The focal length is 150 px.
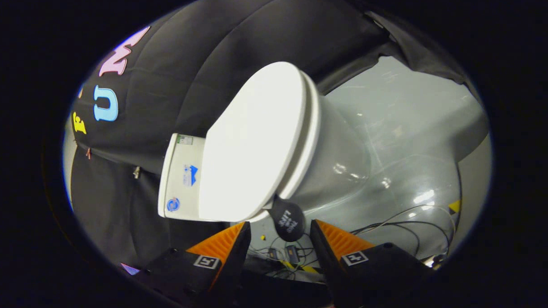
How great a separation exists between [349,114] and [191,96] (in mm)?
654

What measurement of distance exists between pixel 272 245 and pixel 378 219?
424mm

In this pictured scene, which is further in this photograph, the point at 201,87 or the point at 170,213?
the point at 201,87

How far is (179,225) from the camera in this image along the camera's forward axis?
86.9cm

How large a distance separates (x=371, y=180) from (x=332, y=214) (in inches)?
6.39

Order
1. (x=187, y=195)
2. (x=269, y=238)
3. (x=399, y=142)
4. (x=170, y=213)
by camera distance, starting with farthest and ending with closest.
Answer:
(x=269, y=238), (x=187, y=195), (x=170, y=213), (x=399, y=142)

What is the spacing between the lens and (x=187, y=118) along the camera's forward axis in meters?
0.665

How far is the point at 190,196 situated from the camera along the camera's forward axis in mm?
418

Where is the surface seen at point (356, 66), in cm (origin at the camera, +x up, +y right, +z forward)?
(42.1, 32.7, 42.6)

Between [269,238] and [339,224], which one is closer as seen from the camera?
[339,224]

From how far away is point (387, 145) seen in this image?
29.3cm

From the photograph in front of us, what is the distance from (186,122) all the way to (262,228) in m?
0.727

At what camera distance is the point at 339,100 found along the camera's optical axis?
1.467ft

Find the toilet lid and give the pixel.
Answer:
[253,143]

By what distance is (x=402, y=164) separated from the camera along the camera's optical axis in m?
0.250

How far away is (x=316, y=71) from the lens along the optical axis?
0.532 meters

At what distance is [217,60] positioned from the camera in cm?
43.0

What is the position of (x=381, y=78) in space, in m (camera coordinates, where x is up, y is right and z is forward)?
(0.284, 0.331, 0.307)

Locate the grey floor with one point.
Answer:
[406, 129]
